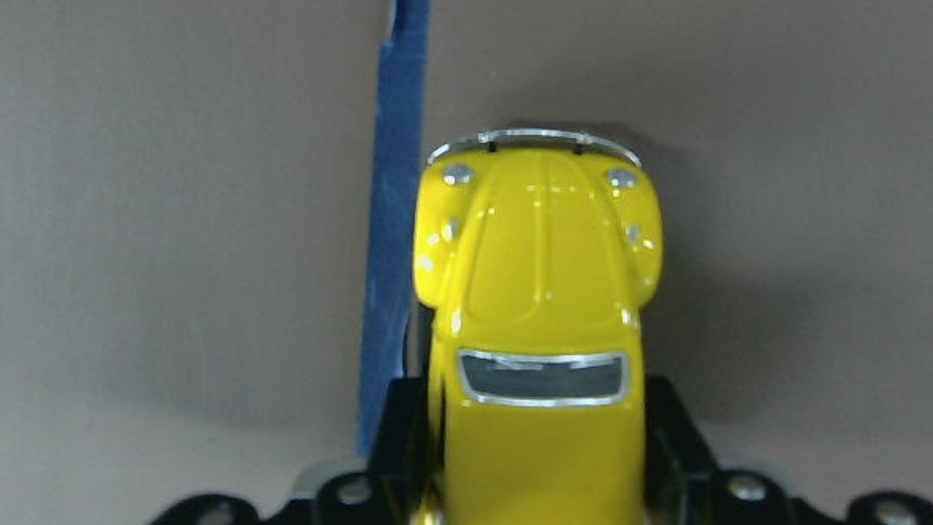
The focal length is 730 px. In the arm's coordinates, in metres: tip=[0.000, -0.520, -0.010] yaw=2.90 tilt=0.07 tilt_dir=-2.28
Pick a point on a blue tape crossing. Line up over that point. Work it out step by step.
Blue tape crossing: pixel (387, 305)
Spot straight below the gripper: (527, 421)
Gap right in the image ≈ -0.029 m
Gap up in the image ≈ 0.027 m
Image right, in the arm's axes = (cos(yaw), sin(yaw)) = (cos(2.90), sin(2.90)) = (-0.971, 0.239)
Image up, in the arm's axes = (-sin(yaw), cos(yaw)) = (-0.239, -0.971)
Move = gap right × image right + gap up × image up = -0.029 × (-0.971, 0.239) + 0.027 × (-0.239, -0.971) = (0.022, -0.033) m
Goal = tip + move = (0.000, -0.520) + (0.022, -0.033) = (0.022, -0.553) m
Distance to move = √(0.022² + (-0.033)²) = 0.040 m
Lined up to begin with (within 0.02 m)? 0.040 ≥ 0.02, so no
